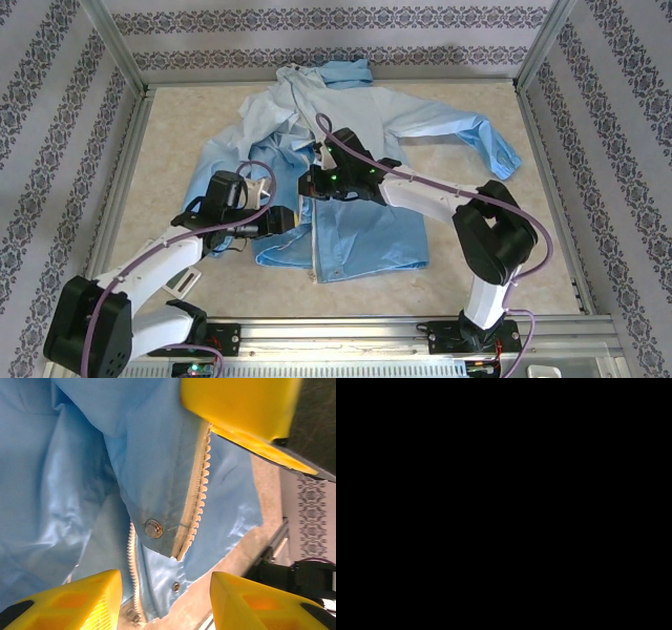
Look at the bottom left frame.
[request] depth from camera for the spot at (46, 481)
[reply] ~5.3 in
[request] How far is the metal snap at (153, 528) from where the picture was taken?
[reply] ~3.9 in
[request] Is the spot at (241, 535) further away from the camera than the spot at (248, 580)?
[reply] Yes
